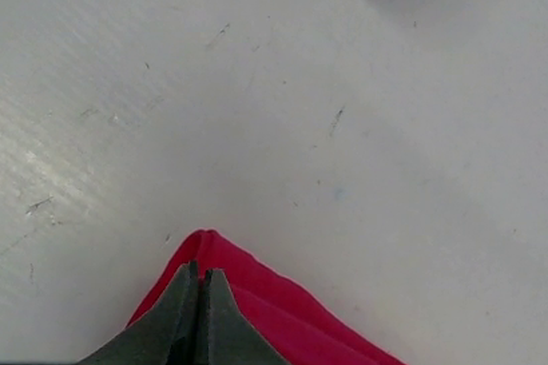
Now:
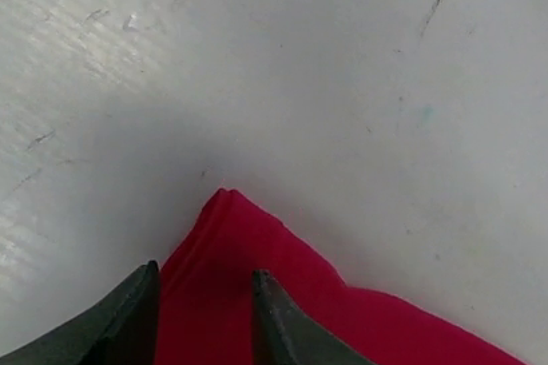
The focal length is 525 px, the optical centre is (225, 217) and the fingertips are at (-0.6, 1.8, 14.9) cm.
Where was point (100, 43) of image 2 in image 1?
[90, 133]
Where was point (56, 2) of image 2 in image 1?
[57, 102]
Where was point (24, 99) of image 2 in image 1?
[28, 172]
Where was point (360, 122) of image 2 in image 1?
[289, 198]
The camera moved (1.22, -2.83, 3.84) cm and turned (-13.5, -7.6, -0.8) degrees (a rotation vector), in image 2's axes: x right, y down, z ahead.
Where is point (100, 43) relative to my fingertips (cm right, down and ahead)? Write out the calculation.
Same point in image 1: (90, 133)
Lens distortion: small
With the camera's turn undone = (90, 133) rotated by (13.5, 7.6, 0.8) degrees = (158, 1)
Parallax in x = 158 - 100 = 58 px
Pixels from centre = 158 - 225 = -67 px
Depth = (focal length * move right - pixels from centre * move ahead) / parallax = (525 * 1.22 - (-67) * 3.84) / 58 = (640.5 - (-257.28)) / 58 = 897.78 / 58 = 15.5 cm
Right of the camera = (x - centre x) * depth / focal length = (100 - 225) * 15.5 / 525 = -3.7 cm
Down from the camera = (y - centre y) * depth / focal length = (43 - 217) * 15.5 / 525 = -5.1 cm
Offset = (right, down, depth) - fingertips = (-3.7, -5.1, 15.5) - (-0.6, 1.8, 14.9) = (-3.1, -6.9, 0.6) cm
If I closed now, would that point be between the fingertips? no
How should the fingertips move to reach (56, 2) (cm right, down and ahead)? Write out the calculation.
Same point in image 1: (57, 102)
Lens distortion: small
With the camera's turn undone = (57, 102) rotated by (13.5, 7.6, 0.8) degrees = (123, -33)
Parallax in x = 123 - 56 = 67 px
Pixels from centre = 123 - 225 = -102 px
Depth = (focal length * move right - pixels from centre * move ahead) / parallax = (525 * 1.22 - (-102) * 3.84) / 67 = (640.5 - (-391.68)) / 67 = 1032.18 / 67 = 15.4 cm
Right of the camera = (x - centre x) * depth / focal length = (56 - 225) * 15.4 / 525 = -5.0 cm
Down from the camera = (y - centre y) * depth / focal length = (2 - 217) * 15.4 / 525 = -6.3 cm
Offset = (right, down, depth) - fingertips = (-5.0, -6.3, 15.4) - (-0.6, 1.8, 14.9) = (-4.4, -8.1, 0.5) cm
If I closed now, would that point be between the fingertips? no
